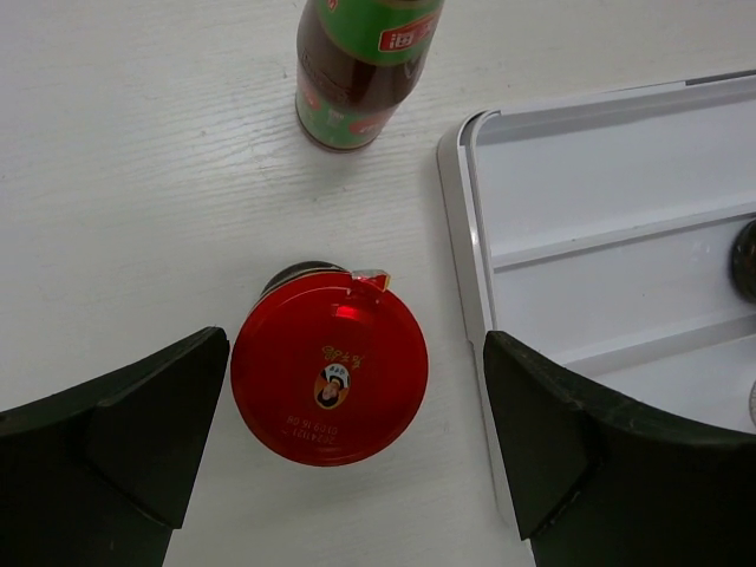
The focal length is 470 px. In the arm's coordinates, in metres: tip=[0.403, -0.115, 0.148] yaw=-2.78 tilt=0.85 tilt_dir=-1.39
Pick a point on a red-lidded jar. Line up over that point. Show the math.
Red-lidded jar: pixel (328, 359)
Where the gripper would land: (352, 339)
Offset right in the picture ≈ -0.008 m
Offset up in the picture ≈ -0.007 m
Picture right, in the arm's axes = (cos(yaw), sin(yaw)) = (cos(-2.78), sin(-2.78)) = (-0.935, -0.354)
Picture up, in the arm's axes = (-sin(yaw), cos(yaw)) = (0.354, -0.935)
Move = offset right * picture right + offset up * picture up = -0.008 * (-0.935, -0.354) + (-0.007) * (0.354, -0.935) = (0.005, 0.009) m
Goal = tip + move = (0.403, -0.115) + (0.005, 0.009) = (0.408, -0.106) m
Length of the move = sqrt(0.005^2 + 0.009^2) = 0.010 m
Already lined up (within 0.02 m)? 0.010 < 0.02, so yes
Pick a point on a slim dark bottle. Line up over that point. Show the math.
Slim dark bottle: pixel (360, 47)
Where the gripper would land: (352, 339)
Offset right in the picture ≈ 0.003 m
Offset up in the picture ≈ 0.094 m
Picture right, in the arm's axes = (cos(yaw), sin(yaw)) = (cos(-2.78), sin(-2.78)) = (-0.935, -0.354)
Picture up, in the arm's axes = (-sin(yaw), cos(yaw)) = (0.354, -0.935)
Move = offset right * picture right + offset up * picture up = 0.003 * (-0.935, -0.354) + 0.094 * (0.354, -0.935) = (0.030, -0.089) m
Goal = tip + move = (0.403, -0.115) + (0.030, -0.089) = (0.433, -0.204) m
Length of the move = sqrt(0.030^2 + (-0.089)^2) = 0.094 m
Already lined up (within 0.02 m)? 0.094 >= 0.02, so no
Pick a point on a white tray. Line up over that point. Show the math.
White tray: pixel (597, 209)
Where the gripper would land: (352, 339)
Offset right in the picture ≈ 0.180 m
Offset up in the picture ≈ 0.059 m
Picture right, in the arm's axes = (cos(yaw), sin(yaw)) = (cos(-2.78), sin(-2.78)) = (-0.935, -0.354)
Picture up, in the arm's axes = (-sin(yaw), cos(yaw)) = (0.354, -0.935)
Move = offset right * picture right + offset up * picture up = 0.180 * (-0.935, -0.354) + 0.059 * (0.354, -0.935) = (-0.147, -0.119) m
Goal = tip + move = (0.403, -0.115) + (-0.147, -0.119) = (0.256, -0.234) m
Length of the move = sqrt((-0.147)^2 + (-0.119)^2) = 0.189 m
Already lined up (within 0.02 m)? 0.189 >= 0.02, so no
